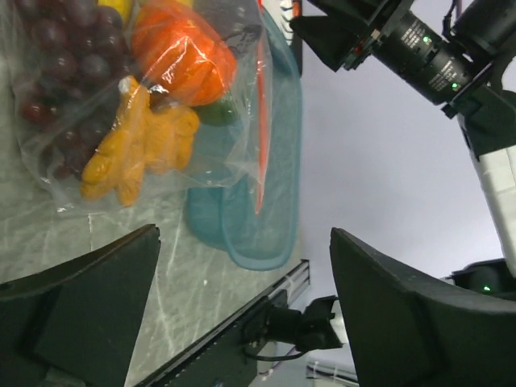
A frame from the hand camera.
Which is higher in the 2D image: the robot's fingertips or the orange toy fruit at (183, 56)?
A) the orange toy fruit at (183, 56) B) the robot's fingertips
A) the orange toy fruit at (183, 56)
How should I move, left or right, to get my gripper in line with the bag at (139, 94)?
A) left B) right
A) left
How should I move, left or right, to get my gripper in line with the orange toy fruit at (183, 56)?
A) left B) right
A) left
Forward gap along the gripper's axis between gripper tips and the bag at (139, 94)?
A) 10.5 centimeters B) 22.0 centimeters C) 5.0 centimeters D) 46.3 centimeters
A) 10.5 centimeters
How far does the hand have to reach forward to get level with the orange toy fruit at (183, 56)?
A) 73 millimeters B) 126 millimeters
B) 126 millimeters
